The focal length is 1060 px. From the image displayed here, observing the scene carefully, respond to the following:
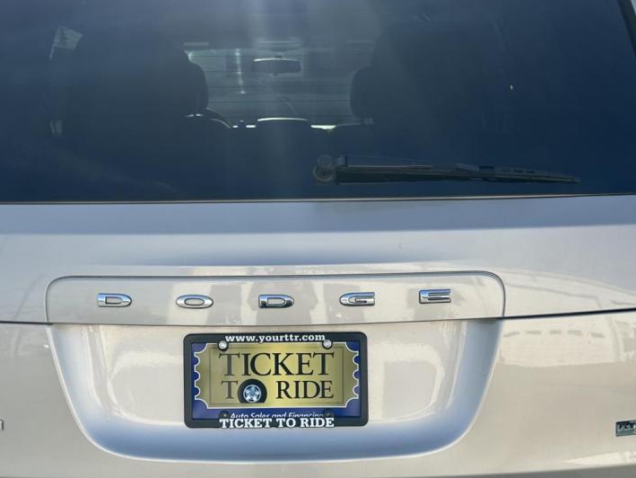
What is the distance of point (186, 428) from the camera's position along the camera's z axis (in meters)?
2.09

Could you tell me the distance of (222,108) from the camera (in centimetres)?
244

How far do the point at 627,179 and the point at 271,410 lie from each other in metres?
0.89

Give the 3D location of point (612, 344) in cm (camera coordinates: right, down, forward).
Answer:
(60, 22, 218)

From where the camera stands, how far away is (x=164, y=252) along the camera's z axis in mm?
2072

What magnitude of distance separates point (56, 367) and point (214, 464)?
14.5 inches

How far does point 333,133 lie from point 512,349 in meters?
0.58

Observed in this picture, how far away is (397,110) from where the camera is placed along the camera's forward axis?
7.61 feet

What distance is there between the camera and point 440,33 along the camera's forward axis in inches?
96.4

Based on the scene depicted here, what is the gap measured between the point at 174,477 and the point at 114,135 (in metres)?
0.73

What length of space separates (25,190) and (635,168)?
4.17ft

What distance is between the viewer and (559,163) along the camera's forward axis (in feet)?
7.39

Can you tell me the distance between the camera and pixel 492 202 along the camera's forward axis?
219cm

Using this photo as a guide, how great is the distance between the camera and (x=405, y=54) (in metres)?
2.43

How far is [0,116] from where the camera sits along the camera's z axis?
2.26 m

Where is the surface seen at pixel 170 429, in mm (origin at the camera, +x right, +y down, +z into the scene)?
(-295, 381, 2093)

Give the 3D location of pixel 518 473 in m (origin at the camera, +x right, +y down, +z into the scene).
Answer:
(0.41, 0.48, 2.15)

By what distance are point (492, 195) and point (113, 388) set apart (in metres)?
0.87
